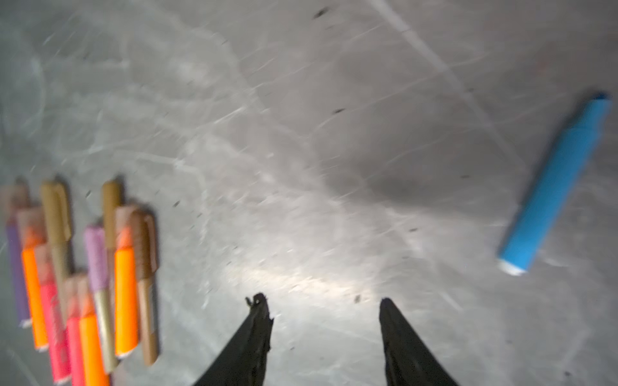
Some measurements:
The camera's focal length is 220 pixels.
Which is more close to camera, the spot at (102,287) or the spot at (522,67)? the spot at (522,67)
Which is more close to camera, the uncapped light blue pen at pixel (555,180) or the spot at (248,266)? the uncapped light blue pen at pixel (555,180)
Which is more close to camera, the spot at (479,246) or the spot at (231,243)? the spot at (479,246)
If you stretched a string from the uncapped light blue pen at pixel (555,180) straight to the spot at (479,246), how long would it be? They're about 6.1 centimetres apart.
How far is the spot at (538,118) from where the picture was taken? It's 15.1 centimetres away.
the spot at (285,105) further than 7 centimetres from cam Yes.
